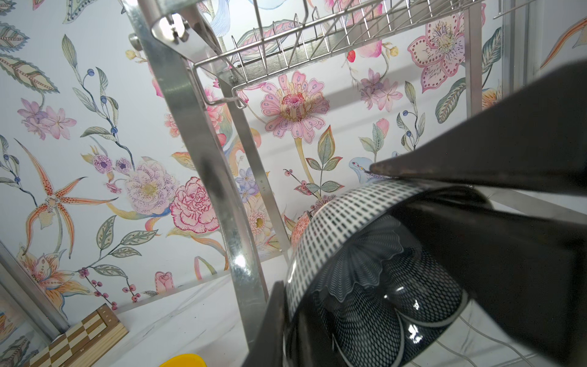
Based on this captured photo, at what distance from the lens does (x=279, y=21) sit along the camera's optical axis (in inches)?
16.32

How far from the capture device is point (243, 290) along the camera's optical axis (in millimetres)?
141

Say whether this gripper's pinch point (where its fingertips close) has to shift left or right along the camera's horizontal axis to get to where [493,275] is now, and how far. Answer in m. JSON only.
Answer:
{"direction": "right", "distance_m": 0.043}

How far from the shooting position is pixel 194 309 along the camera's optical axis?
41.4cm

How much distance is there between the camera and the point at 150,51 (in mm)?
119

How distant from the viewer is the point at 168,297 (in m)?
0.474

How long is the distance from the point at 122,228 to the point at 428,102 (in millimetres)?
771

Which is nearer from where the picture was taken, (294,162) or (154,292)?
(294,162)

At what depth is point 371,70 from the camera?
453mm

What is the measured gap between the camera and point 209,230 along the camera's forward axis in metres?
0.510

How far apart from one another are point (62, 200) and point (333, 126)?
622 millimetres

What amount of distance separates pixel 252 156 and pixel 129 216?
362mm

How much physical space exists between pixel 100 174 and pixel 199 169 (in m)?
0.470

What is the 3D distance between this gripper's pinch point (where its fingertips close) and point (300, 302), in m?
0.023

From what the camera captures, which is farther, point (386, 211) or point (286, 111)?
point (286, 111)

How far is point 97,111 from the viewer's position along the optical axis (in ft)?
1.374

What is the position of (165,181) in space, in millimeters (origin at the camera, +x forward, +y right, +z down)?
(471, -286, 6)

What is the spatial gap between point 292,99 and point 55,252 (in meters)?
0.639

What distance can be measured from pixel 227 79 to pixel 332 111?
0.260 meters

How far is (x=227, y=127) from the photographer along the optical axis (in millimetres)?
458

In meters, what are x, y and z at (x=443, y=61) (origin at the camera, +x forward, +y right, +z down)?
(0.459, 0.340, -0.244)

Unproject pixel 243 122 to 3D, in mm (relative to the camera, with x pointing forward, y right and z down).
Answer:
(323, -74, -83)

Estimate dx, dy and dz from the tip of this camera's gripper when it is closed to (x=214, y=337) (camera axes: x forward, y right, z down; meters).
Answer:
(0.249, -0.126, 0.197)

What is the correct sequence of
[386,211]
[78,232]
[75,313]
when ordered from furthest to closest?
[75,313]
[78,232]
[386,211]

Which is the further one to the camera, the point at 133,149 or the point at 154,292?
the point at 154,292

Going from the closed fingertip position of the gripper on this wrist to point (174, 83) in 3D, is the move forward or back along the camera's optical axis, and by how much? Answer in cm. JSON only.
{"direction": "forward", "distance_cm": 3.2}

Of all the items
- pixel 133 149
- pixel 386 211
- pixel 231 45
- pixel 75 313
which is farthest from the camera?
pixel 75 313
